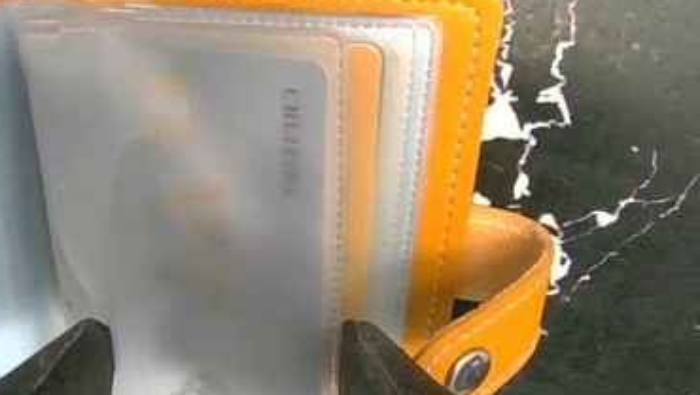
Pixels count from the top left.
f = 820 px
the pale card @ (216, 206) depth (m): 0.145
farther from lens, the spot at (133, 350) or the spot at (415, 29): spot at (133, 350)
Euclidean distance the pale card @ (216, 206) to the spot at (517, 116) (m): 0.057
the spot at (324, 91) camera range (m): 0.134
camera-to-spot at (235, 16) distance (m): 0.133
